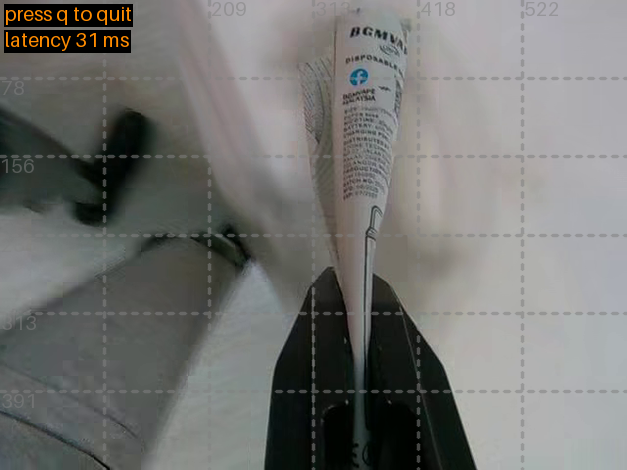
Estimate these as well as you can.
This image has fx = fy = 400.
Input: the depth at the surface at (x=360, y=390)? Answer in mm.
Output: 69 mm
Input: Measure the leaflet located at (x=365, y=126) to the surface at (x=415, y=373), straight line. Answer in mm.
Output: 65 mm
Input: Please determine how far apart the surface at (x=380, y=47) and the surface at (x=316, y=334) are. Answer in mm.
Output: 88 mm
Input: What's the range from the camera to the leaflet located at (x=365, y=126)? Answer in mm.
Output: 106 mm
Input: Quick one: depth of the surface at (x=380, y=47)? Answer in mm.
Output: 117 mm
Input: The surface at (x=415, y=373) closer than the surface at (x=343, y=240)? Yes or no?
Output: yes
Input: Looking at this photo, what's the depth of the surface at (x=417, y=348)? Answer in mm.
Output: 70 mm
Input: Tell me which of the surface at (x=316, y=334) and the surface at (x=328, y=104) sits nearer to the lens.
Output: the surface at (x=316, y=334)
